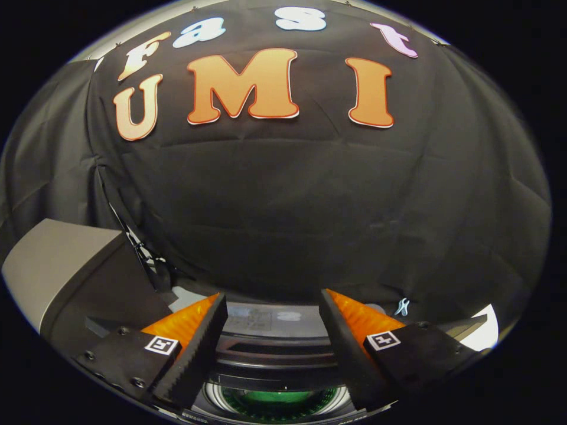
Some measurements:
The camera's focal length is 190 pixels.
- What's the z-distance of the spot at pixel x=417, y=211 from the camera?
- Around 66.3 centimetres.
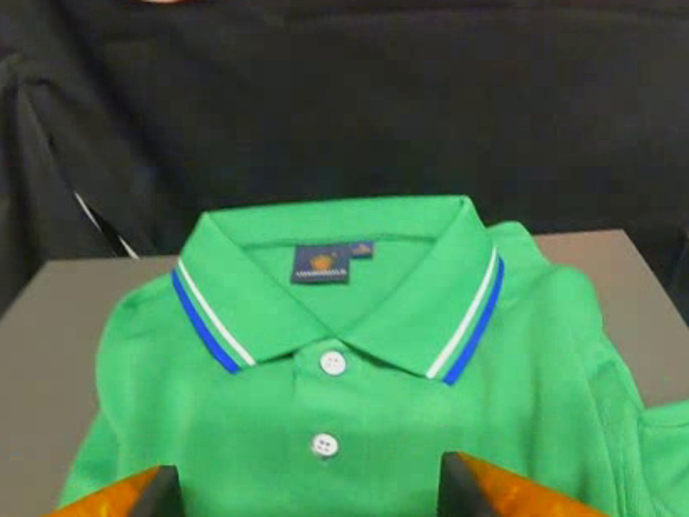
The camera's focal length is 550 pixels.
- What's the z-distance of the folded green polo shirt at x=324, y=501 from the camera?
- Around 15.7 centimetres.
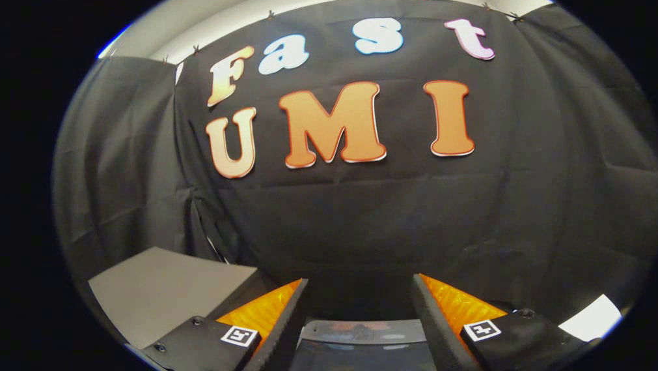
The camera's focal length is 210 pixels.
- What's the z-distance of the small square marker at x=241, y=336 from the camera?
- Around 6.3 centimetres.
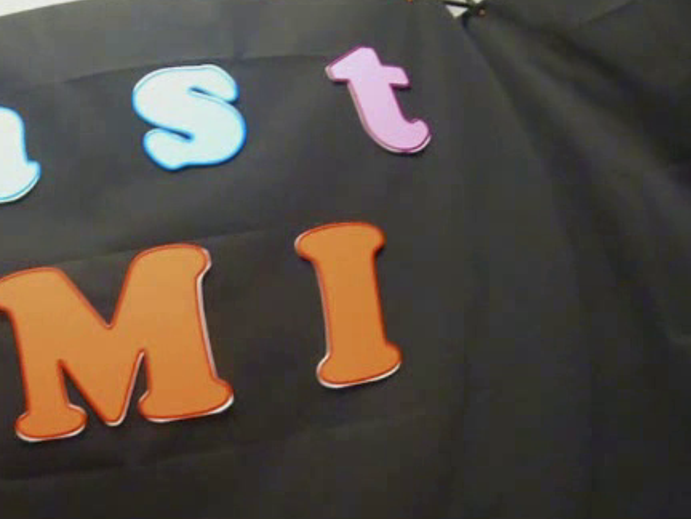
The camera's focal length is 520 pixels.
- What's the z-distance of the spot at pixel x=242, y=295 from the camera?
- Around 90.1 centimetres.
